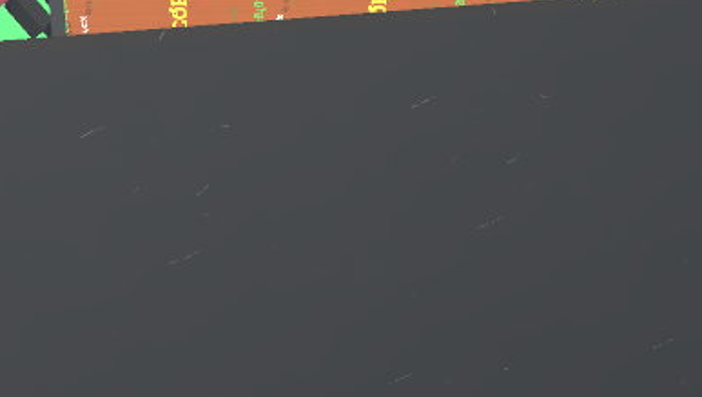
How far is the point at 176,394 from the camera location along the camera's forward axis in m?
0.488

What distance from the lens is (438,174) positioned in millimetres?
484

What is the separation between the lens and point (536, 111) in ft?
1.597

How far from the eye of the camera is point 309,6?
611mm

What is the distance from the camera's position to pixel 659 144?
20.29 inches

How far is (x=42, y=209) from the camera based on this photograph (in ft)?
1.408

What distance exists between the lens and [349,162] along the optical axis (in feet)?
1.532
